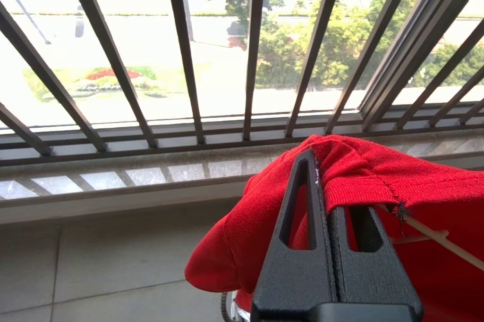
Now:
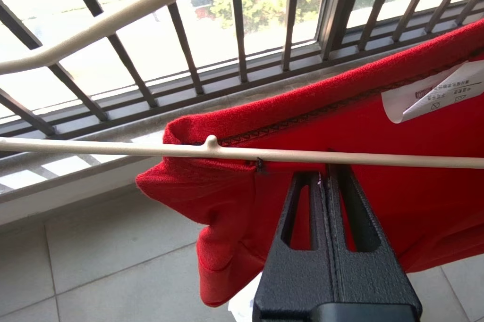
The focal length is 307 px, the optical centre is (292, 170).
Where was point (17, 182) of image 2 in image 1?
[56, 189]
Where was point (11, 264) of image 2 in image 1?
[18, 262]
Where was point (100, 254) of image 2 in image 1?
[107, 270]
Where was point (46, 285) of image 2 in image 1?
[46, 291]
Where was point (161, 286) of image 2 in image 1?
[159, 315]
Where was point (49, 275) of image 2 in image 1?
[52, 281]
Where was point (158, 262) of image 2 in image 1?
[162, 289]
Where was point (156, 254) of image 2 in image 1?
[162, 281]
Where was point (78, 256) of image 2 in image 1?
[85, 267]
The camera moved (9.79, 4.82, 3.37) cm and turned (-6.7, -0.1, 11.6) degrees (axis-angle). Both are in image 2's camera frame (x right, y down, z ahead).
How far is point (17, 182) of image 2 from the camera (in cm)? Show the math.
Match in image 1: (56, 189)
Lens distortion: small
Without the rotation = (56, 189) rotated by (6.7, 0.1, -11.6) degrees = (64, 200)
Disparity in x = 64 - 17 = 47 px
Pixels from centre = 64 - 292 = -228 px
Depth = (focal length * move right - pixels from centre * move ahead) / disparity = (307 * 9.79 - (-228) * 3.37) / 47 = (3005.53 - (-768.36)) / 47 = 3773.89 / 47 = 80.3 cm
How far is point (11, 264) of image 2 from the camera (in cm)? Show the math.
Match in image 1: (18, 262)
Lens distortion: small
Without the rotation = (18, 262) rotated by (6.7, 0.1, -11.6) degrees = (49, 275)
Disparity in x = 49 - 11 = 38 px
Pixels from centre = 49 - 292 = -243 px
Depth = (focal length * move right - pixels from centre * move ahead) / disparity = (307 * 9.79 - (-243) * 3.37) / 38 = (3005.53 - (-818.91)) / 38 = 3824.44 / 38 = 100.6 cm
